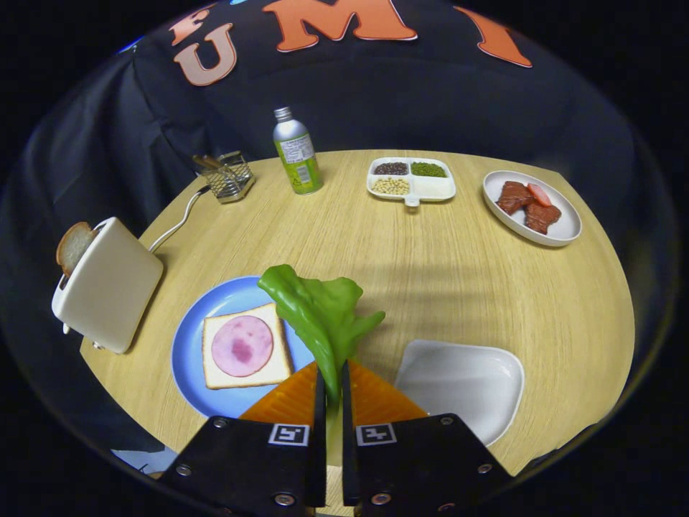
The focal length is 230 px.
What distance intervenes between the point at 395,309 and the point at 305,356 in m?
0.115

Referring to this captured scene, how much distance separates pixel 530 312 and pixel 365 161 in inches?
18.66

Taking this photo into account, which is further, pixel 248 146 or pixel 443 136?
pixel 248 146

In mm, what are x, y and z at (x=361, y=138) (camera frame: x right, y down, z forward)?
(51, -391, 592)

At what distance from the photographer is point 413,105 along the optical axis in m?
0.453

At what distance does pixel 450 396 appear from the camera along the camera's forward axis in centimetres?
16.9

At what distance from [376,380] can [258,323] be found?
0.541 ft

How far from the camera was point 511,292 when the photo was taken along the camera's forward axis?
0.772ft

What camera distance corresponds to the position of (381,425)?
6.5cm

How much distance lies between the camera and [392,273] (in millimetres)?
288

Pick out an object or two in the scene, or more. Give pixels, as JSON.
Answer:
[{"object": "leafy greens", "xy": [321, 309]}]

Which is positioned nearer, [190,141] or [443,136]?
[443,136]

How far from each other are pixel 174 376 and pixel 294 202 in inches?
15.30

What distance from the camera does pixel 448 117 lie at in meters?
0.447

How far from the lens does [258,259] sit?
34.7 centimetres

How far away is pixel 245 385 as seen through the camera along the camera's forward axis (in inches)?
7.56

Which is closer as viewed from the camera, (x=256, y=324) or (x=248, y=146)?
(x=256, y=324)

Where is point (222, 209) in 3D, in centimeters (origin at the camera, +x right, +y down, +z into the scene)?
(-28.0, -13.3, 48.1)
